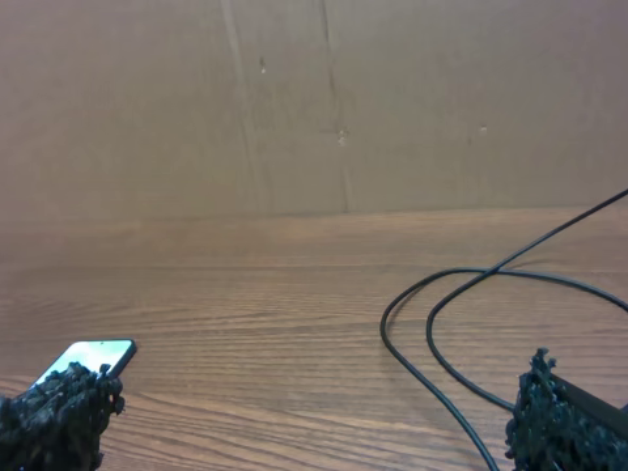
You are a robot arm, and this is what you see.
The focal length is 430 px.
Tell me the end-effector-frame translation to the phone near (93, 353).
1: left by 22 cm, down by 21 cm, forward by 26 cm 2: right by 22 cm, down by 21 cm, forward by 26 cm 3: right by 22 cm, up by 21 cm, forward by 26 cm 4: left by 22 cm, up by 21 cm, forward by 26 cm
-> 1
